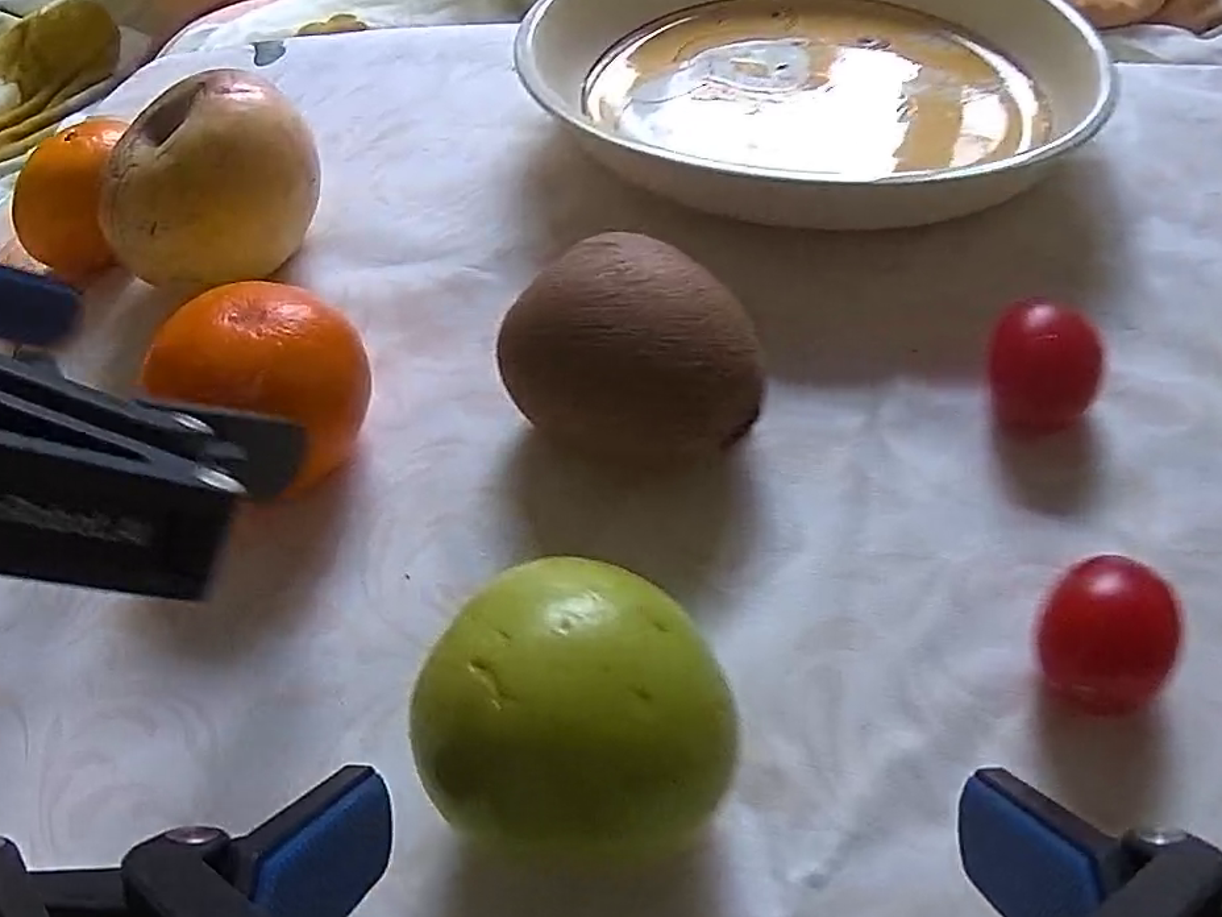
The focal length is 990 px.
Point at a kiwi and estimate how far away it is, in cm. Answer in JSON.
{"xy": [628, 352], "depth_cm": 20.0}
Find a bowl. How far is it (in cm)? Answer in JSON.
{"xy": [819, 78], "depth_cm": 30.9}
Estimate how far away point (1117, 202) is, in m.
0.274
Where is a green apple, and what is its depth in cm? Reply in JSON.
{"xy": [570, 702], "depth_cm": 14.2}
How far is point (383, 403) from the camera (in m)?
0.241
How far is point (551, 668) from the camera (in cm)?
14.3
